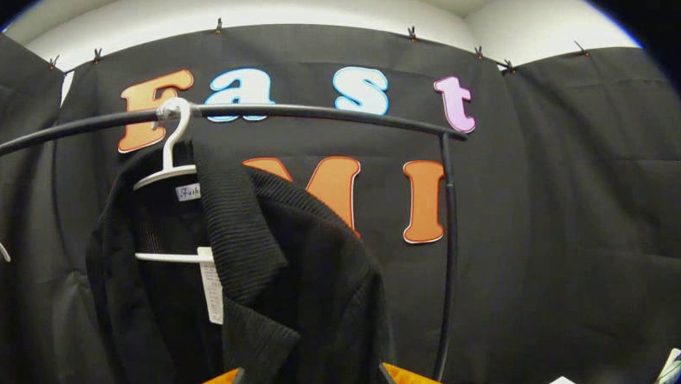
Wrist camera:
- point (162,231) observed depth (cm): 26.8
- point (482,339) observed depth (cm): 97.6
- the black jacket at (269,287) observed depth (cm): 18.8
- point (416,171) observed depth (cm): 98.5
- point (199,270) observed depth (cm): 25.9
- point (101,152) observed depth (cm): 74.3
